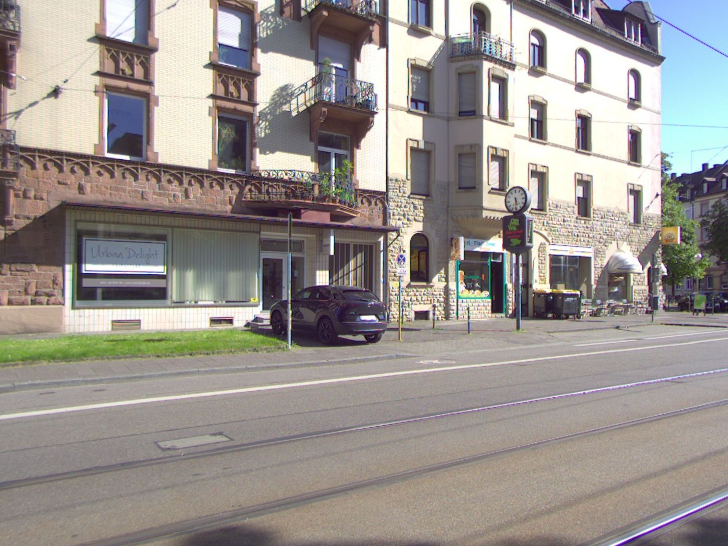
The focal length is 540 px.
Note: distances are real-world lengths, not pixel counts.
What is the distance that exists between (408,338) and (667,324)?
44.3 ft

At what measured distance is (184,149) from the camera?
56.7ft

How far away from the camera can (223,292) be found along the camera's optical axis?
18.0 metres

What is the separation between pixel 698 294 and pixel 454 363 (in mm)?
30706

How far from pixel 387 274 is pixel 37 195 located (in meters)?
12.5

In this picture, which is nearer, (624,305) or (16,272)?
(16,272)

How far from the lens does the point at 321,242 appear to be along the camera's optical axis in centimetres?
1975

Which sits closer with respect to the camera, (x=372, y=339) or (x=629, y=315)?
(x=372, y=339)

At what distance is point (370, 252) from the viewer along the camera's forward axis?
71.2 feet

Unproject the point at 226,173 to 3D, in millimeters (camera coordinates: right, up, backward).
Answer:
(-4639, 3253, -18080)

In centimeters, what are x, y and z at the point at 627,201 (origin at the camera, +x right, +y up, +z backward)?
(1564, 409, -3225)

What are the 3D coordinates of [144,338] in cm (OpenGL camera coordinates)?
(-485, -140, -1176)

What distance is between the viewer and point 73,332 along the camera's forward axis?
1287 cm

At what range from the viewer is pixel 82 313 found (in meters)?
15.5

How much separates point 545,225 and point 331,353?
18.7 meters

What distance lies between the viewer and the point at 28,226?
14.8m

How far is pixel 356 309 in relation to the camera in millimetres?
14007

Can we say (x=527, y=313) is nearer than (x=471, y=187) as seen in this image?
No

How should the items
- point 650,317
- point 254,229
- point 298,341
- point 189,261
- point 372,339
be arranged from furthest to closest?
point 650,317, point 254,229, point 189,261, point 372,339, point 298,341

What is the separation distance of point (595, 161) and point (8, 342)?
28890 millimetres

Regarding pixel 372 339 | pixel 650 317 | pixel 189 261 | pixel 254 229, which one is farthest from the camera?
pixel 650 317

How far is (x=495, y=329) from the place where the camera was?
1810 cm

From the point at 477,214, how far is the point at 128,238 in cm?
1430
